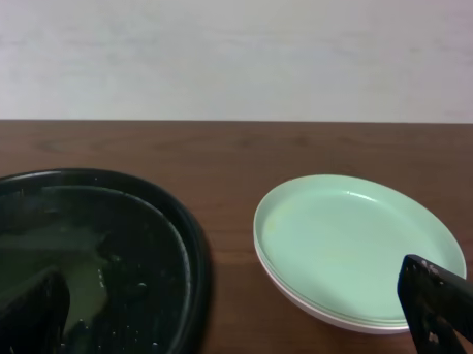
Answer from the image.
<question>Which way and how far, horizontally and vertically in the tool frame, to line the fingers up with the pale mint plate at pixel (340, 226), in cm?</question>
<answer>To center the pale mint plate at pixel (340, 226) on the tool axis, the gripper moves 12 cm to the right and 13 cm down.</answer>
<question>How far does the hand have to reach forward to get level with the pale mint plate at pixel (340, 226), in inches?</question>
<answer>The pale mint plate at pixel (340, 226) is 9 in ahead.</answer>
